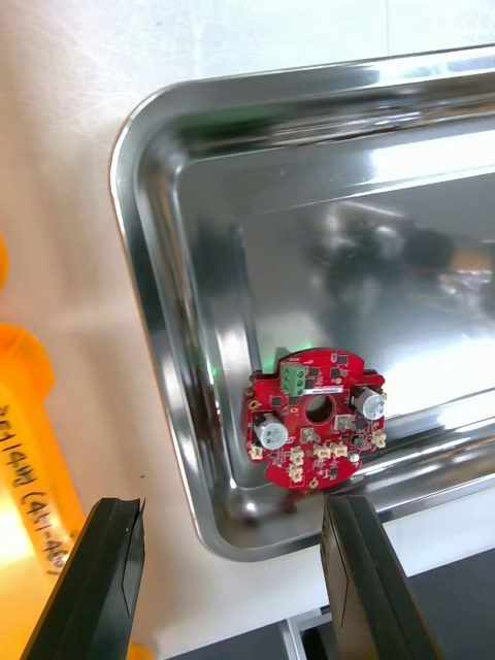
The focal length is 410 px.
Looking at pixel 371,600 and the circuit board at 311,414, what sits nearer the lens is pixel 371,600.
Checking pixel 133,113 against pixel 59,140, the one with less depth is pixel 133,113.
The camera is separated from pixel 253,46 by 18.5 centimetres.
